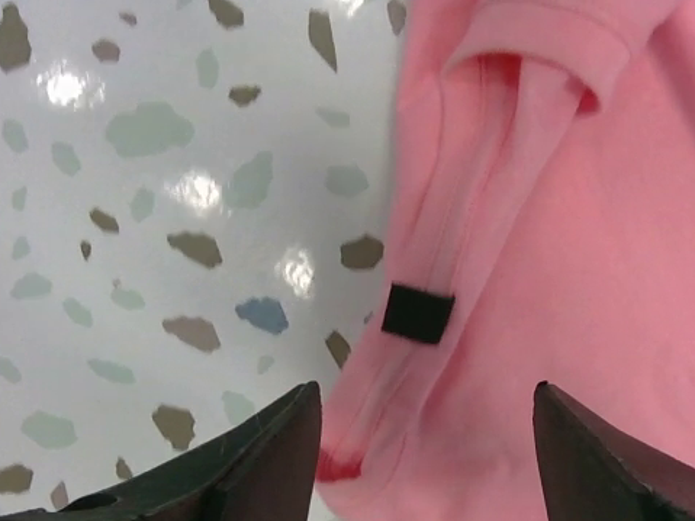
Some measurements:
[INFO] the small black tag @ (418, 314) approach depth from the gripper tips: 1.5 in.
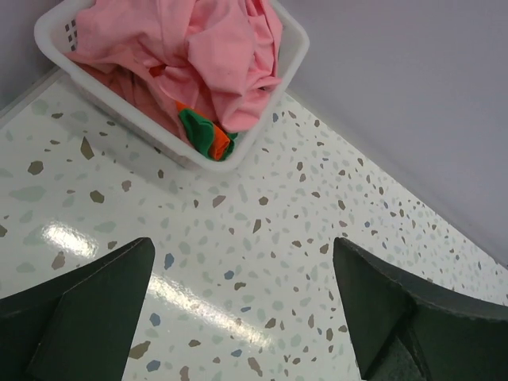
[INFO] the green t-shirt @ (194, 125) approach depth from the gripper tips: 7.9 in.
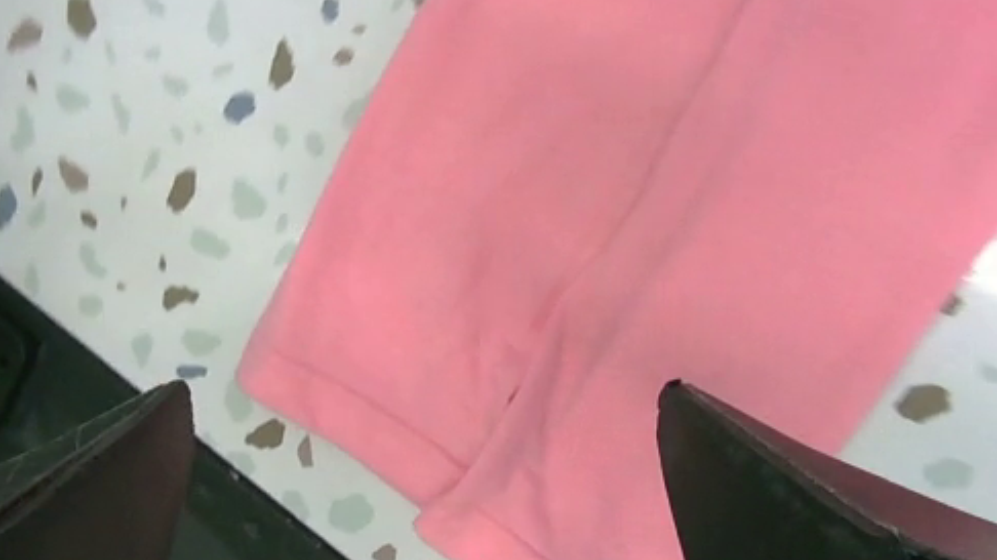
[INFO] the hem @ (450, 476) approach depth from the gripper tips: 2.9 in.
